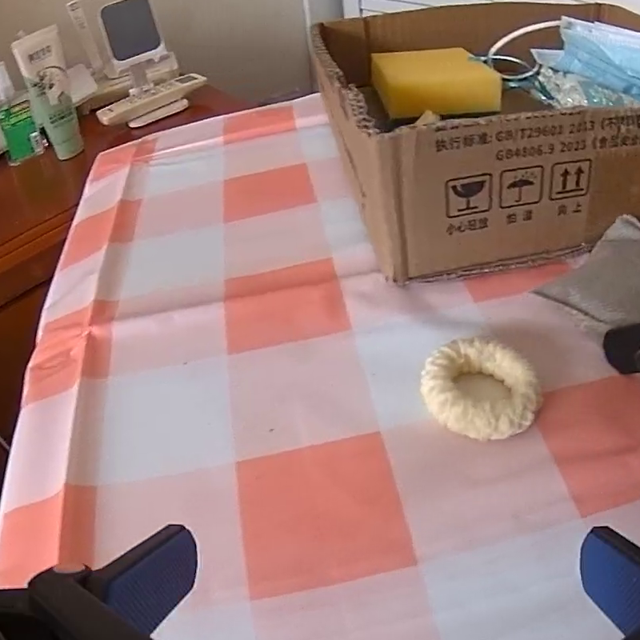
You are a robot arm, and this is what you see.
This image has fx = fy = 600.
Input: For my lab report, what is the width of the cream knitted scrunchie at column 477, row 418? Give it in millimeters.
Output: 44 mm
Input: Quick one: depth of the box at column 526, row 183? Give it in millimeters.
Output: 238 mm
Input: camera to the cream knitted scrunchie at column 477, row 418 distance pls
Give it in millimeters.
Output: 204 mm
Input: How far is the cream knitted scrunchie at column 477, row 418 located from the box at column 526, row 183? Give it in millimeters.
Output: 106 mm
